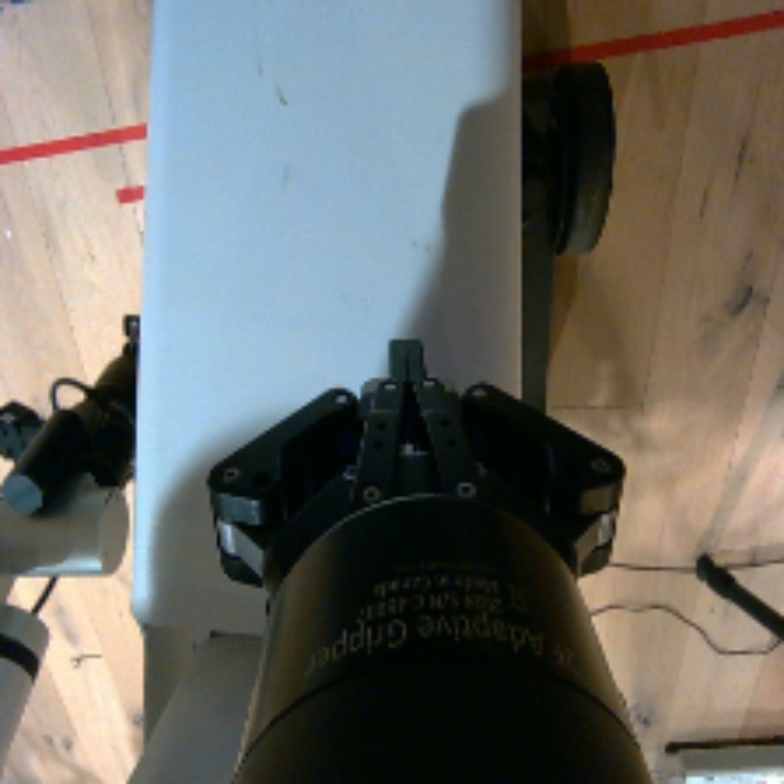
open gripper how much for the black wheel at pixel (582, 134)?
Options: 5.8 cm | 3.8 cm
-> 5.8 cm
